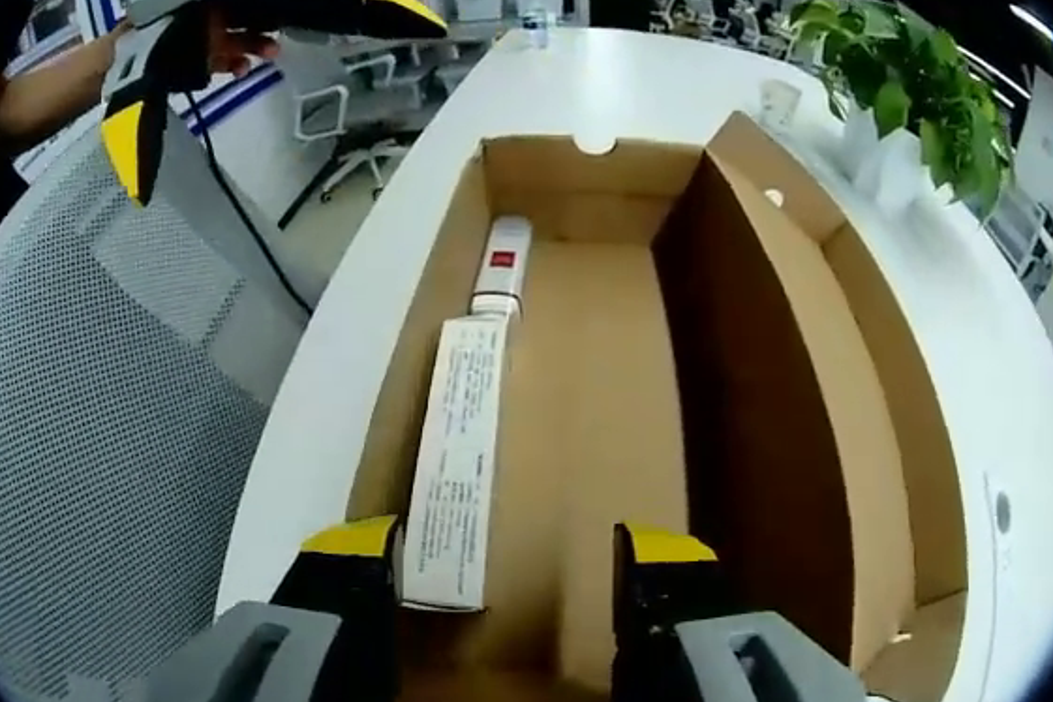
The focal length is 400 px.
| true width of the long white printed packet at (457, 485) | 2.8cm |
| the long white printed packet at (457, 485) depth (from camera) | 12.8cm |
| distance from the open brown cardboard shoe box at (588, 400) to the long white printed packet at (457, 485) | 10.6cm |
